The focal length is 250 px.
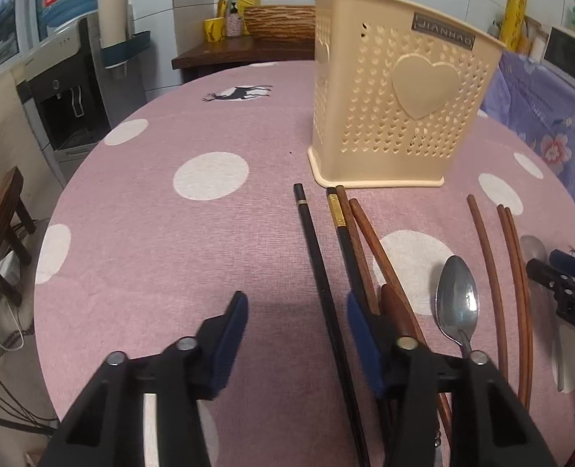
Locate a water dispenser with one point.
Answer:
[70, 90]

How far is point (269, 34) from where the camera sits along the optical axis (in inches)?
23.69

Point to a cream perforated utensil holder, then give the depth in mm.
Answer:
(396, 90), 135 mm

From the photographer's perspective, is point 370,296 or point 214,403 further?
point 370,296

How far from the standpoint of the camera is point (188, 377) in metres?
0.06

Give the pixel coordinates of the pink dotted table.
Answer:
(214,222)

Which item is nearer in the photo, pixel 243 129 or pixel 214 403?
pixel 214 403

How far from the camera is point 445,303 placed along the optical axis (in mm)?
129

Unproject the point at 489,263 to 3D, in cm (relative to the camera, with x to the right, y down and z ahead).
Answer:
(16.2, 2.5, 15.5)

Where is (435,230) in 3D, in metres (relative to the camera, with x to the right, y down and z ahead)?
(0.119, -0.002, 0.179)

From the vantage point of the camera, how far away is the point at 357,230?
0.17 meters

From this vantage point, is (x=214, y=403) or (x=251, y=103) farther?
(x=251, y=103)

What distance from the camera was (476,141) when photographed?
0.29m

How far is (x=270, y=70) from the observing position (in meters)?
0.42

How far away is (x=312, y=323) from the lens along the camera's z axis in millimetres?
137

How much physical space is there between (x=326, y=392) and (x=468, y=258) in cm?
14.8

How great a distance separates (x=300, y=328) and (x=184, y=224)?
0.11 m

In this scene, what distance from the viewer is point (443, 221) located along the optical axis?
186mm

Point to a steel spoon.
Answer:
[457,304]

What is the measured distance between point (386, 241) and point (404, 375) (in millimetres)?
121

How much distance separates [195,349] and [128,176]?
0.725 ft
